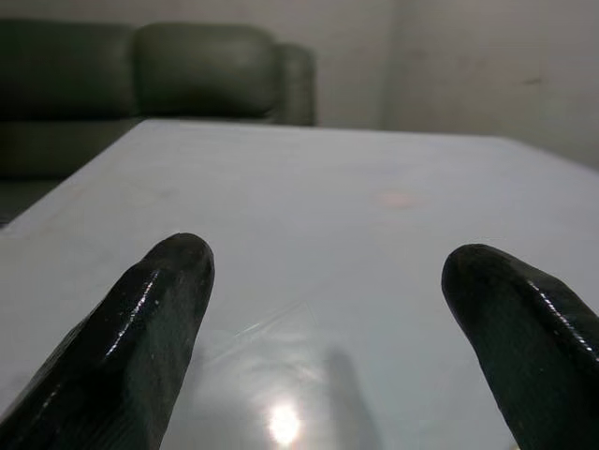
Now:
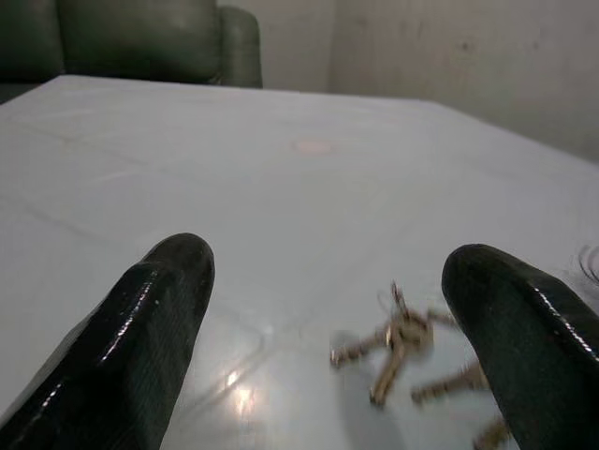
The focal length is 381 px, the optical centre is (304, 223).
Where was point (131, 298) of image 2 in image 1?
on the gripper
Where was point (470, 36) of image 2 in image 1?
[538, 70]
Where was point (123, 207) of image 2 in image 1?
[231, 273]
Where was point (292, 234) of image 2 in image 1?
[399, 307]
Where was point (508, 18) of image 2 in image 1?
[582, 52]
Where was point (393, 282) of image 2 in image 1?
hidden
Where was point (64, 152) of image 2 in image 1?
[163, 207]
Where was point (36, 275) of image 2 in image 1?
hidden
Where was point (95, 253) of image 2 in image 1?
[219, 328]
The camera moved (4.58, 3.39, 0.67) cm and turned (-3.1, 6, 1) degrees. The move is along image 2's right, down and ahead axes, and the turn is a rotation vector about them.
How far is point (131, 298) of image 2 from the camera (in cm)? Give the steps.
Same point in image 1: it moves with the camera, so can't triangulate
Depth by eye ≈ 6.6 cm
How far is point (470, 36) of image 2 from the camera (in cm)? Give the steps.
Same point in image 1: (538, 70)
Lens distortion: small
With the camera's turn undone = (538, 70) rotated by (3.1, -6, -1) degrees = (488, 51)
Parallax in x = 488 − 470 = 18 px
Pixels from centre = 488 − 304 = 184 px
Depth = (focal length × move right − pixels from centre × move ahead) / parallax = (381 × 4.58 − 184 × 0.67) / 18 = (1744.98 − 123.28) / 18 = 1621.7 / 18 = 90.1 cm
